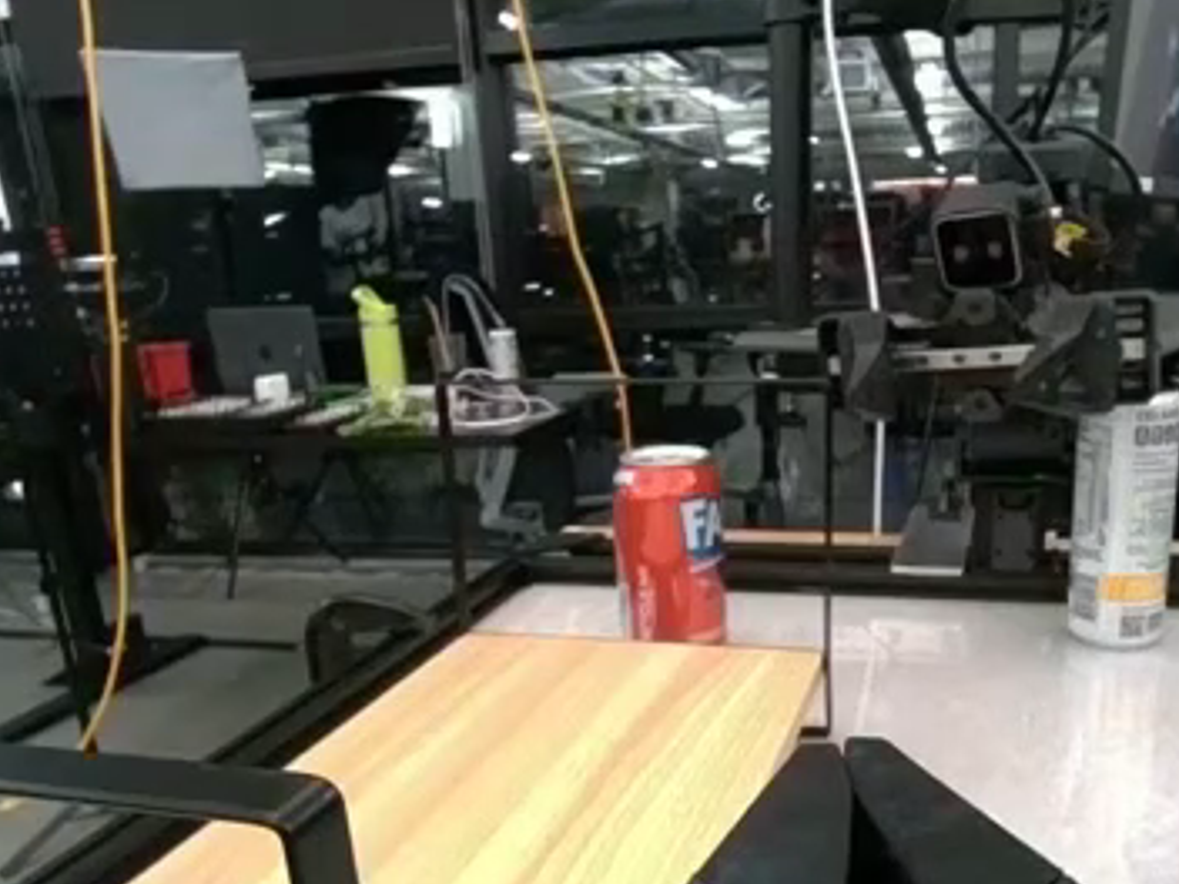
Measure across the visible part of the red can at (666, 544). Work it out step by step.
Physical size ≈ 6.2 cm
Edges: (618, 547), (722, 542)
Size in pixels = sqrt((722 - 618)^2 + (547 - 542)^2) = 104 px
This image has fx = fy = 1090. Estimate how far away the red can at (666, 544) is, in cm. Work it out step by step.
Depth = focal length * physical size / size in pixels = 1090 * 6.2 / 104 = 65.0 cm
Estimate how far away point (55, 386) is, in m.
2.137
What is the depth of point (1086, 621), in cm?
65.7
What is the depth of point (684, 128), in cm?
336.1
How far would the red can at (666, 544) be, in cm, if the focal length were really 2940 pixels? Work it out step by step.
Depth = focal length * physical size / size in pixels = 2940 * 6.2 / 104 = 175.3 cm
